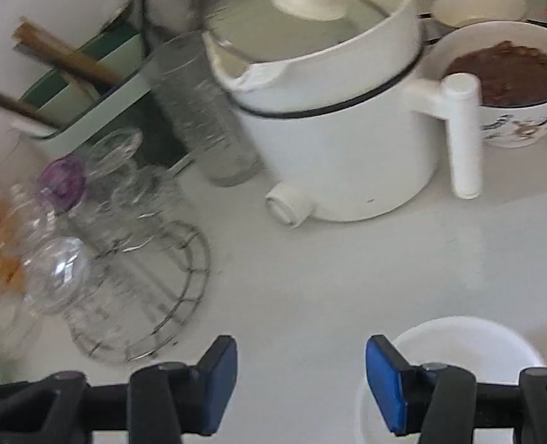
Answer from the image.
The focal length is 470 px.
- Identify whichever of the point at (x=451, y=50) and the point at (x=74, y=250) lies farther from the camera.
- the point at (x=451, y=50)
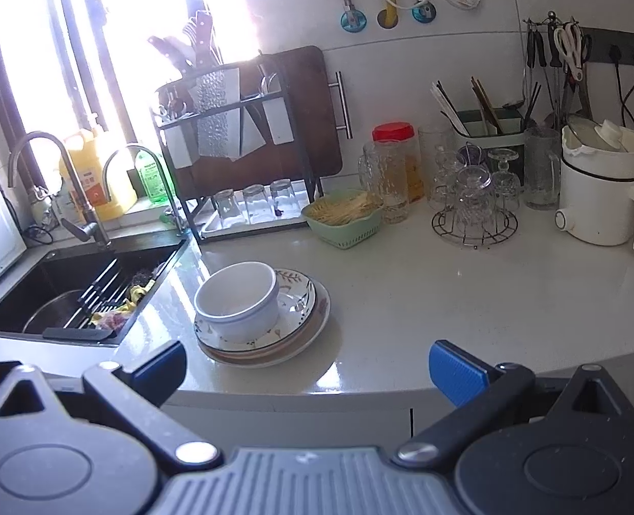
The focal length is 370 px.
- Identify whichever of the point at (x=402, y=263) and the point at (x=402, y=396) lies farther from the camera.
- the point at (x=402, y=263)
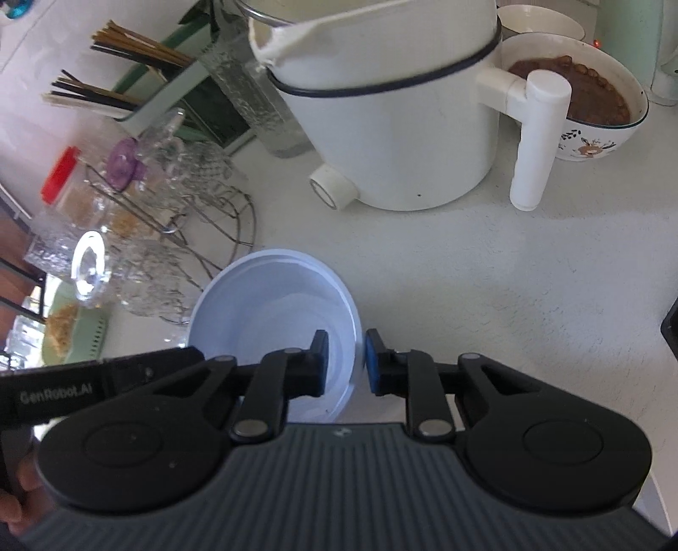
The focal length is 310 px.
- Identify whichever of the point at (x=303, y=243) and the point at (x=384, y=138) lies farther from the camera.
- the point at (x=303, y=243)
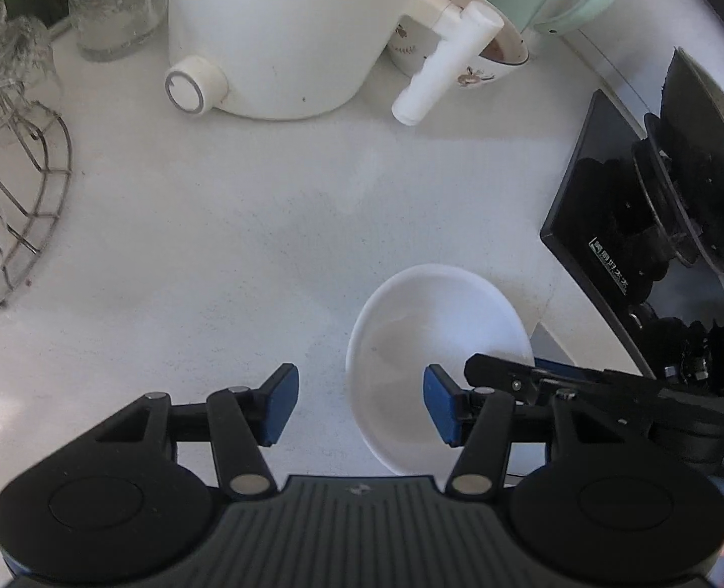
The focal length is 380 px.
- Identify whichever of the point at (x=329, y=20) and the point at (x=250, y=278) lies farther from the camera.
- the point at (x=250, y=278)
